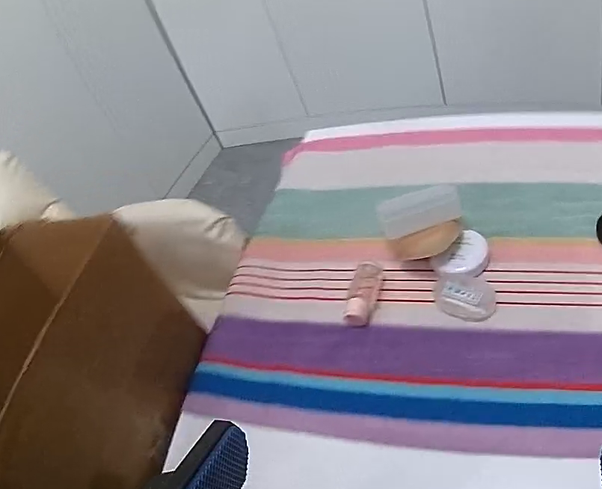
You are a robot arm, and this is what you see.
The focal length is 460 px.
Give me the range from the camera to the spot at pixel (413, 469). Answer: about 312 mm
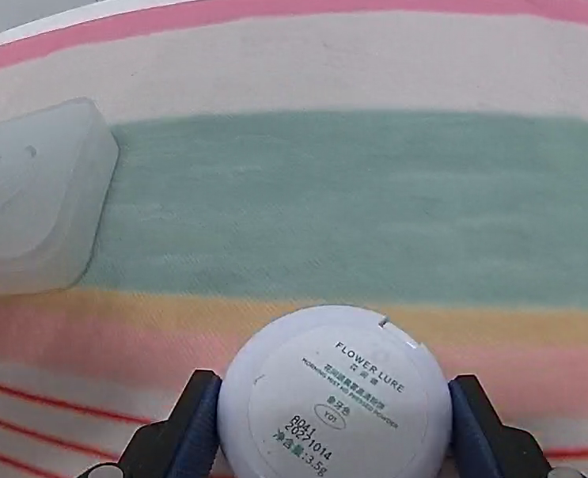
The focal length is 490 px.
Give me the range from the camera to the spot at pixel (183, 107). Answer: about 211 mm
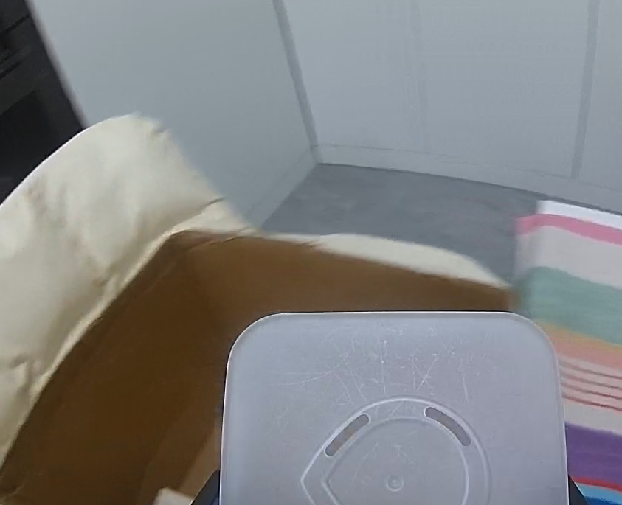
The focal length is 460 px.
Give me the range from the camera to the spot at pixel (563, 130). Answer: about 1105 mm
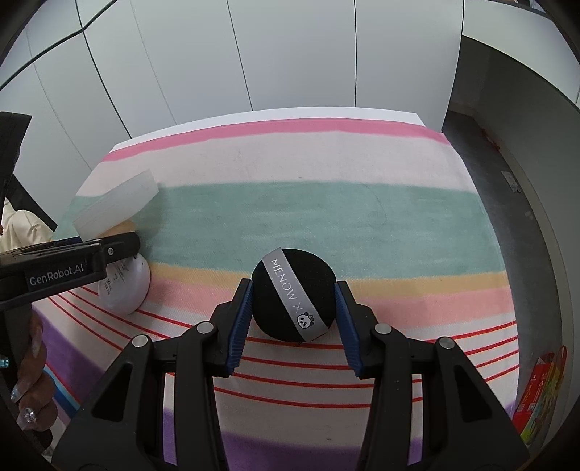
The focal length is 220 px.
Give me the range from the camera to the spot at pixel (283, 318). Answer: about 105 mm
